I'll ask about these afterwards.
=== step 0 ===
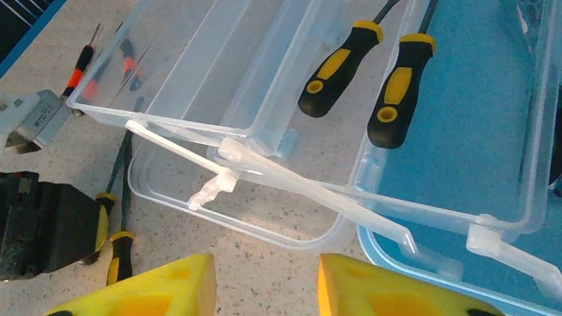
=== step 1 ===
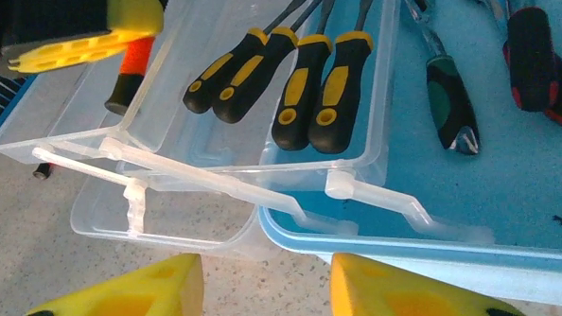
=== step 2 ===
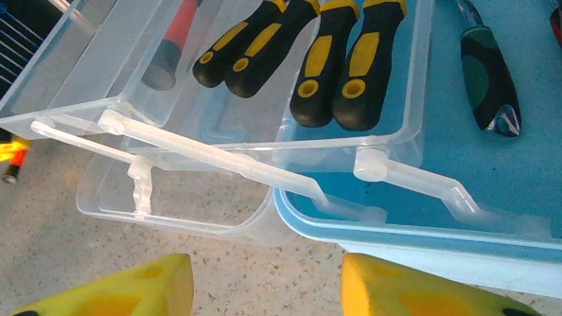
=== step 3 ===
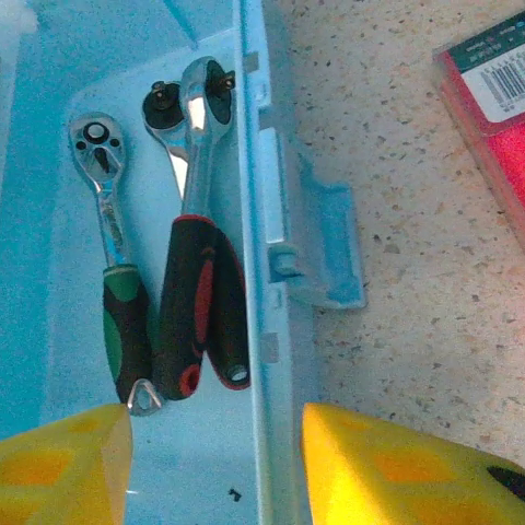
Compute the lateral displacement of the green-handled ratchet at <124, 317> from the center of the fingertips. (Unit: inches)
Left by 1.5 inches.

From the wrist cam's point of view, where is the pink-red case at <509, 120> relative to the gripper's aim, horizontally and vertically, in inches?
Right by 3.7 inches / up by 2.1 inches.

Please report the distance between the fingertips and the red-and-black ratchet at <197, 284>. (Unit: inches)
2.6 inches.

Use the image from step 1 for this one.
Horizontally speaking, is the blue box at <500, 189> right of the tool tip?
Yep.

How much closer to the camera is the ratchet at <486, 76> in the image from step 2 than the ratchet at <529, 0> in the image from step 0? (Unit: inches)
2.4 inches.

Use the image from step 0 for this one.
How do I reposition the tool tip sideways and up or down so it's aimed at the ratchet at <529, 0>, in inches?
Right by 6.9 inches / up by 1.8 inches.

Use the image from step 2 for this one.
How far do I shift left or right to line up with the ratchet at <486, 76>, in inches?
Right by 4.3 inches.

